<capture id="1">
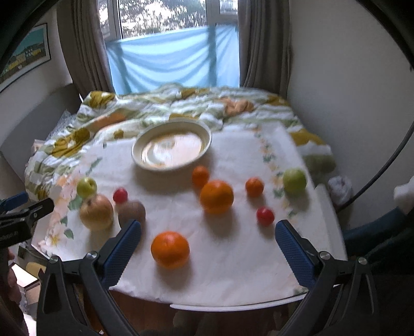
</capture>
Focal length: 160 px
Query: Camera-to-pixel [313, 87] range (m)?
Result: 0.766
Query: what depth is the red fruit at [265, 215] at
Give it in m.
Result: 0.244
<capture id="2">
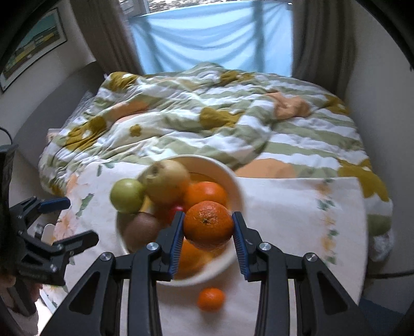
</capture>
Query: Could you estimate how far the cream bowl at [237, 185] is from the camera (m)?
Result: 0.221
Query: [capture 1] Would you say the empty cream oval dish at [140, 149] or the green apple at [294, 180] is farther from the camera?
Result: empty cream oval dish
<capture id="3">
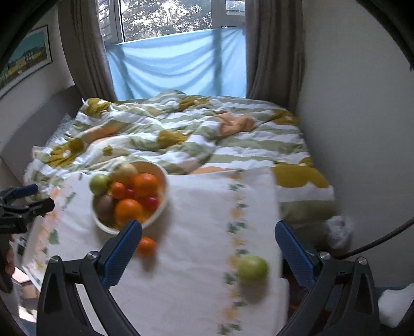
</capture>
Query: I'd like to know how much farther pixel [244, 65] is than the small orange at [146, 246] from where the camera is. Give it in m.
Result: 0.893
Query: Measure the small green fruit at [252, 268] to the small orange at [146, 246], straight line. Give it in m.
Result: 0.178
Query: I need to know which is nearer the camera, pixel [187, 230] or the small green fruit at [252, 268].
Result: small green fruit at [252, 268]
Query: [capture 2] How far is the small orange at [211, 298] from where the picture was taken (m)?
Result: 0.145
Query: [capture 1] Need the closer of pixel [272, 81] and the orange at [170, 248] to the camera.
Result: orange at [170, 248]
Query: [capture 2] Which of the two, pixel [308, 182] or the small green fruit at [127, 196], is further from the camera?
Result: pixel [308, 182]
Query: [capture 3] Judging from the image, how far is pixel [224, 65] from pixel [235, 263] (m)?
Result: 1.452
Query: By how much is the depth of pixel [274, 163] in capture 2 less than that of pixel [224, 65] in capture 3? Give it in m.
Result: 0.701
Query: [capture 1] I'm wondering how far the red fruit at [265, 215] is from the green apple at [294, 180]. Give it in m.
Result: 0.092
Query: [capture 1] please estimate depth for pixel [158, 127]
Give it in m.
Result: 0.429
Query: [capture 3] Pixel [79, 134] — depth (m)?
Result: 0.816
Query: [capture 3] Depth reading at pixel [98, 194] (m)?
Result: 0.297
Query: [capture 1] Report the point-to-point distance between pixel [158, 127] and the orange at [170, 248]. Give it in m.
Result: 0.347
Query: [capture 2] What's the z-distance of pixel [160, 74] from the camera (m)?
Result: 1.055
